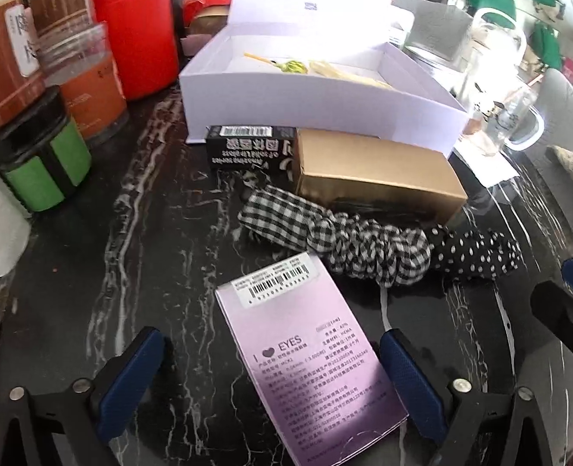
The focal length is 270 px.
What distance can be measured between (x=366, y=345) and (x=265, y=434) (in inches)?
2.29

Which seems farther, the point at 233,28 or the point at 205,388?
the point at 233,28

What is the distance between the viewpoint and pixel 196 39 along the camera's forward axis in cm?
31.0

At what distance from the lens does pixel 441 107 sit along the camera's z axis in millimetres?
159

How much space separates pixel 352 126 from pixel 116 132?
0.688 ft

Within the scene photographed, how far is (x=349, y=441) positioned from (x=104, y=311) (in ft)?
0.433

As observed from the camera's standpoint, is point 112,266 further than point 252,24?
No

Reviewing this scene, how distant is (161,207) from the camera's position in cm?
15.2

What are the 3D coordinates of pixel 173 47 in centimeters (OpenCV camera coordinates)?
(-12.7, -22.2, 23.3)

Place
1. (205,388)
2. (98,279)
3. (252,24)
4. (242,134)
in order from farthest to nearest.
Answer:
(252,24)
(242,134)
(98,279)
(205,388)

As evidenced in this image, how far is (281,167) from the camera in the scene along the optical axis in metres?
0.174

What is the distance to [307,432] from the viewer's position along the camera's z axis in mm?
78

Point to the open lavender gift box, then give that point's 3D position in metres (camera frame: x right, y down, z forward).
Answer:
(313, 98), at (0.019, -0.092, 0.164)

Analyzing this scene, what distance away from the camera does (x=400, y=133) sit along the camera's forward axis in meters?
0.183

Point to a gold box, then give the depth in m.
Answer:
[374,171], 0.128 m

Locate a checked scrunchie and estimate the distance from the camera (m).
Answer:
[330,232], 0.120 m

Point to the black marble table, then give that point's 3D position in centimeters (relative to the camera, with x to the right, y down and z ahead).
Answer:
(107, 262), at (-10.3, 1.6, 12.7)

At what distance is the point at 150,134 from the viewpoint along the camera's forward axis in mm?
198

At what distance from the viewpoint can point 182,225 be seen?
0.146 m

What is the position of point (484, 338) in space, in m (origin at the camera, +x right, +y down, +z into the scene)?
(0.123, 0.060, 0.118)

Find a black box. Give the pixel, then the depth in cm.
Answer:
(248, 148), 16.0 cm

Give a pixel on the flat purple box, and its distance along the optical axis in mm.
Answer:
(305, 361), 95 mm

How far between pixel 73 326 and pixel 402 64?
0.401 m
